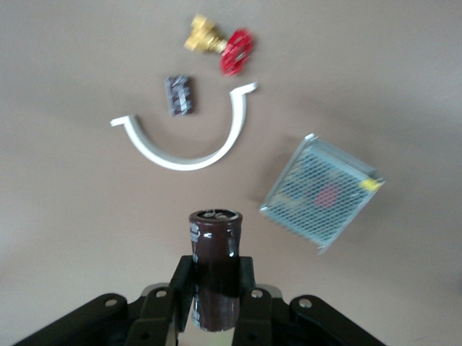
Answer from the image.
To bring the camera into contact with one of the red-handled brass valve or the dark brown cylindrical capacitor, which needs more travel? Return JSON.
Answer:
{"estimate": "the red-handled brass valve"}
Suppose a person claims the dark brown cylindrical capacitor is farther from the lens than the red-handled brass valve. Is that person right or wrong? Return JSON.
Answer:
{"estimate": "wrong"}
